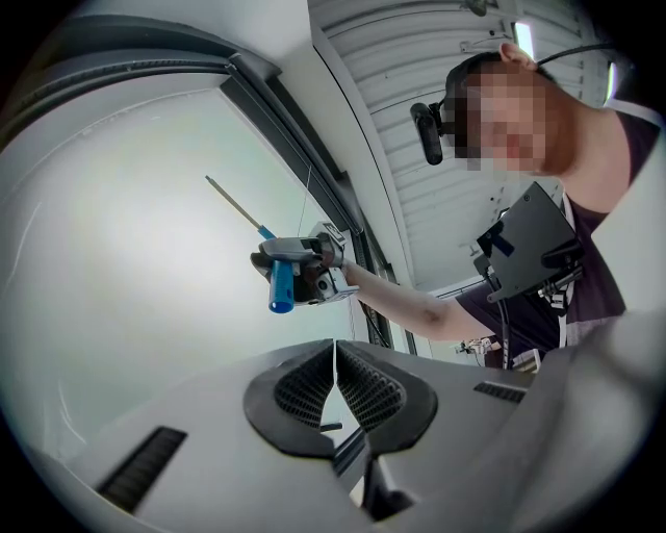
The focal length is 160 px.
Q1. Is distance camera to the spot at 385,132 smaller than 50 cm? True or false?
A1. false

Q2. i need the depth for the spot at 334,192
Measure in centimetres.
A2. 57.5 cm

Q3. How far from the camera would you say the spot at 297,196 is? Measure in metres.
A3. 0.511 m

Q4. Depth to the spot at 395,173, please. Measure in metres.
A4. 1.469 m

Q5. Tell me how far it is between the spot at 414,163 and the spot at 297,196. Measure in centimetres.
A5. 154.1 cm

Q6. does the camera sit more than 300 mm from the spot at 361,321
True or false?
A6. true

